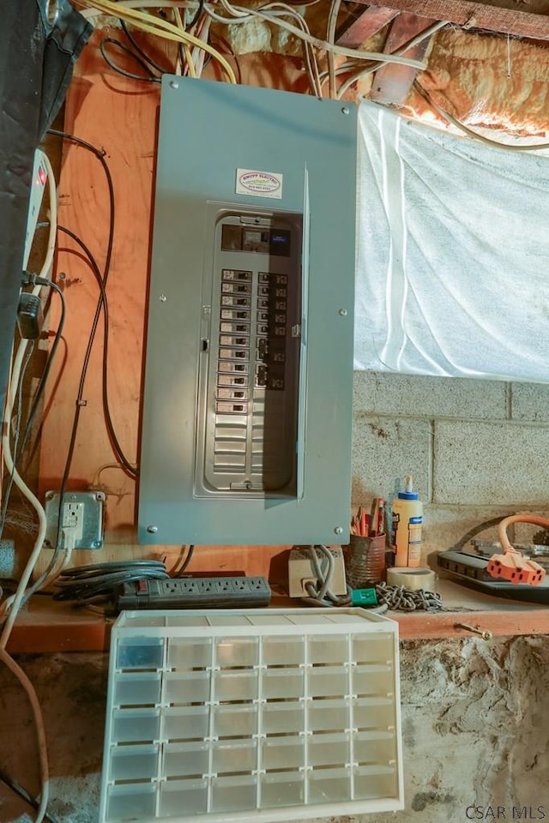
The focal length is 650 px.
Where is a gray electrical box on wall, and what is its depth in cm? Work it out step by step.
Position in the image: (249, 320)
Opposite edges: (242, 543), (256, 90)
Size in the image = sqrt((256 - 242)**2 + (543 - 90)**2) = 453 px
Real size ~ 91.4 cm
Distance from the camera = focal length * real size / size in the image = 650 * 91.4 / 453 = 131.1 cm
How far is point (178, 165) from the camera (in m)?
1.295
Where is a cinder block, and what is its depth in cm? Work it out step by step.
Position in the image: (429, 395)
Opposite edges: (355, 392), (504, 400)
Size in the image = sqrt((504 - 355)**2 + (400 - 392)**2) = 149 px
Real size ~ 36.6 cm
Distance from the camera = focal length * real size / size in the image = 650 * 36.6 / 149 = 159.7 cm
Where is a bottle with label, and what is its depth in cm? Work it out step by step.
Position in the image: (407, 526)
Opposite edges: (407, 565), (408, 475)
Size in the image = sqrt((408 - 407)**2 + (565 - 475)**2) = 90 px
Real size ~ 20.0 cm
Distance from the camera = focal length * real size / size in the image = 650 * 20.0 / 90 = 144.4 cm
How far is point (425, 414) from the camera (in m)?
1.575
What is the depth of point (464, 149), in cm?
152.1
